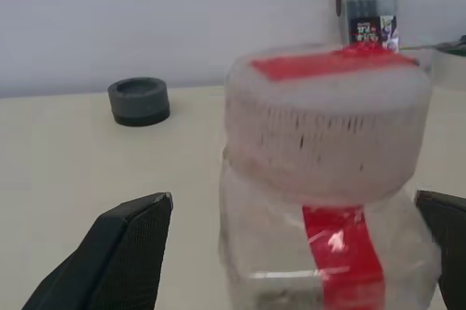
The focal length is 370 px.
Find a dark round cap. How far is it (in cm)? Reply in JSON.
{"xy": [140, 104], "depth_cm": 39.0}
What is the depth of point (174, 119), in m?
0.416
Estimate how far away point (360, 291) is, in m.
0.073
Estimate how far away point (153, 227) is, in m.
0.087
